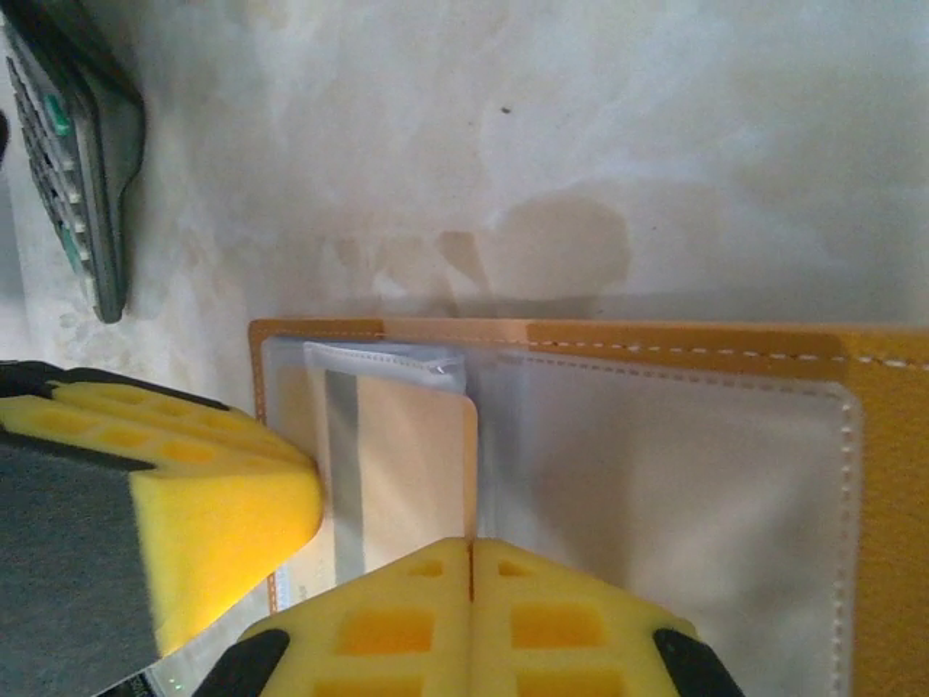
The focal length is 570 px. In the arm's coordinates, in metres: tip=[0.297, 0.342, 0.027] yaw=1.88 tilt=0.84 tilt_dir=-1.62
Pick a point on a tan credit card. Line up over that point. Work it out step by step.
Tan credit card: pixel (408, 465)
Going straight down, the gripper lands at: (516, 544)
Gap right in the image ~ -0.021 m
Gap up in the image ~ 0.011 m
Image right, in the arm's axes = (cos(yaw), sin(yaw)) = (cos(1.88), sin(1.88)) = (-0.304, 0.953)
Image up, in the arm's axes = (-sin(yaw), cos(yaw)) = (-0.953, -0.304)
Move = gap right * image right + gap up * image up = -0.021 * (-0.304, 0.953) + 0.011 * (-0.953, -0.304) = (-0.004, -0.023) m
New position = tip + move = (0.297, 0.342) + (-0.004, -0.023) = (0.293, 0.319) m
Length of the move = sqrt((-0.004)**2 + (-0.023)**2) = 0.023 m
Lined up to begin with (within 0.02 m)? 0.023 >= 0.02, so no
